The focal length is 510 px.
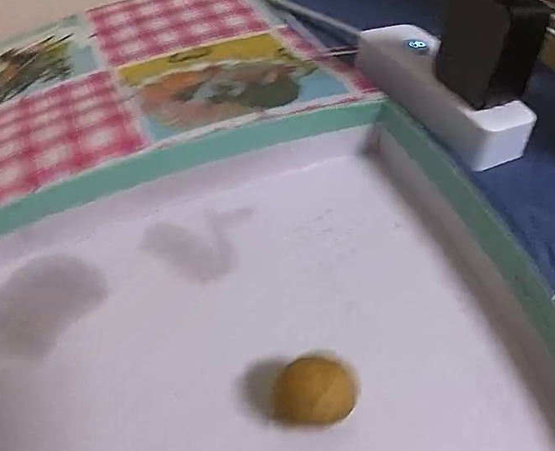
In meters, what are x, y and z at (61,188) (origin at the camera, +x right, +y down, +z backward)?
(-0.090, -0.019, -0.203)

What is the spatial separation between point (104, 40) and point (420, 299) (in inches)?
12.22

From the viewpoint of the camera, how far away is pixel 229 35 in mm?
367

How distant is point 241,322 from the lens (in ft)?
0.628

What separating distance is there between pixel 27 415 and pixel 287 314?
10.7cm

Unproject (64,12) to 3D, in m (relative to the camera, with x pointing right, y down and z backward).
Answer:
(-0.181, -0.204, -0.408)

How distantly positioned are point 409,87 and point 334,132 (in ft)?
0.263

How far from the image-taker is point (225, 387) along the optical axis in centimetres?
17.3

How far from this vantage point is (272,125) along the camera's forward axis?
0.229 metres

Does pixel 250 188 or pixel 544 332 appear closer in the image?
pixel 544 332

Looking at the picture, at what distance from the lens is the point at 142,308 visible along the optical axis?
0.638 ft

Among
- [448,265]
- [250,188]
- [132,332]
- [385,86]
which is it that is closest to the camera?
[132,332]

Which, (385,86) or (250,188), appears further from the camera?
(385,86)

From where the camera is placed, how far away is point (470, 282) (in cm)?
20.6

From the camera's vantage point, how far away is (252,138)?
0.230 meters

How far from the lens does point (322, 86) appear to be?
29.7 centimetres

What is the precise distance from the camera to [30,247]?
0.687 feet

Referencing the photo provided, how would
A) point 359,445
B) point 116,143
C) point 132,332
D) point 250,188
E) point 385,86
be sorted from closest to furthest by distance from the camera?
1. point 359,445
2. point 132,332
3. point 250,188
4. point 116,143
5. point 385,86

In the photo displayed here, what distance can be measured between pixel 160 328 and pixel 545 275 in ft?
0.574

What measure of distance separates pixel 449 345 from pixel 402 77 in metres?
0.173

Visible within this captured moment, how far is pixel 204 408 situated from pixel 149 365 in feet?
0.090

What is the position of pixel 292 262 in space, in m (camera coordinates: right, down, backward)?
(0.006, 0.015, -0.211)
